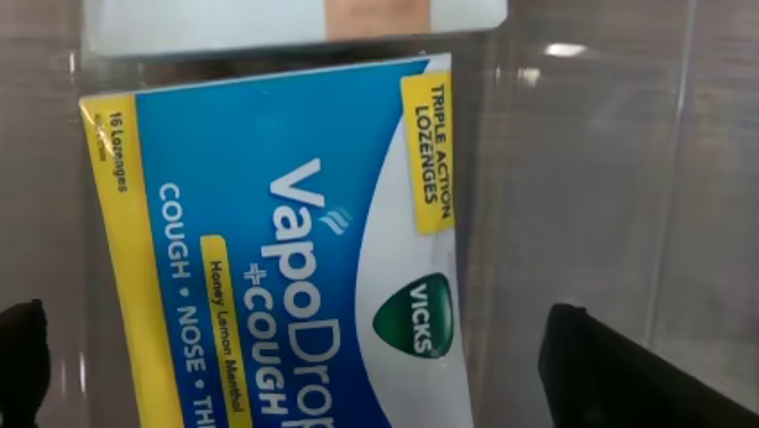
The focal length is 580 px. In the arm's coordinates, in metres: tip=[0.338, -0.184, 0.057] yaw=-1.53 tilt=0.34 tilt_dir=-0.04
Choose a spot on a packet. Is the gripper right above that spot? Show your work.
Packet: pixel (274, 178)
Where the gripper would land: (289, 277)
Gap right in the picture ≈ -0.003 m
Gap up in the picture ≈ 0.021 m
Picture right, in the arm's axes = (cos(yaw), sin(yaw)) = (cos(-1.53), sin(-1.53)) = (0.041, -0.999)
Picture up, in the arm's axes = (-sin(yaw), cos(yaw)) = (0.999, 0.041)
Move = gap right × picture right + gap up × picture up = -0.003 × (0.041, -0.999) + 0.021 × (0.999, 0.041) = (0.021, 0.004) m
Goal = tip + move = (0.338, -0.184) + (0.021, 0.004) = (0.359, -0.180) m
Distance to move = √(0.021² + 0.004²) = 0.021 m
Lined up (within 0.02 m)? 0.021 ≥ 0.02, so no
